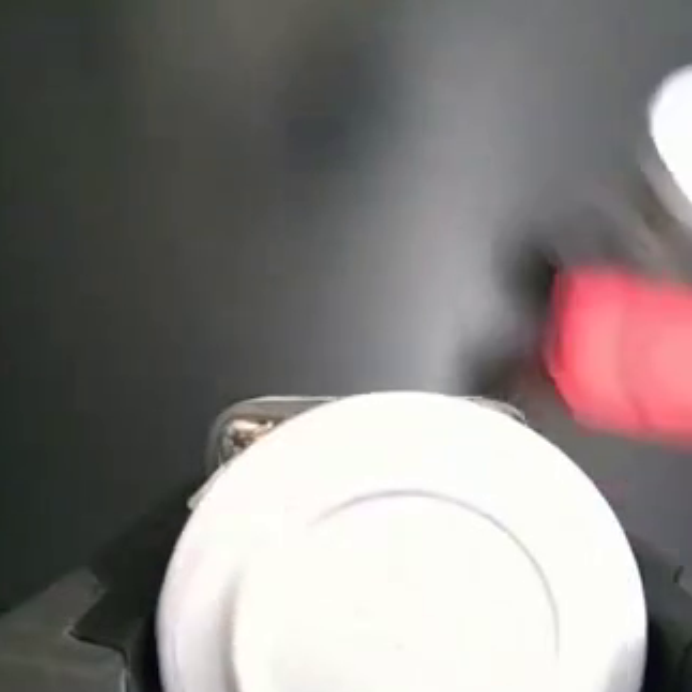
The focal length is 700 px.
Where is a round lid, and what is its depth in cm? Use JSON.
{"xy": [401, 618], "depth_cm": 7.5}
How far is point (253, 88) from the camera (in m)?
0.359
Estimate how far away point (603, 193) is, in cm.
35.1
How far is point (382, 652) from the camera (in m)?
0.074
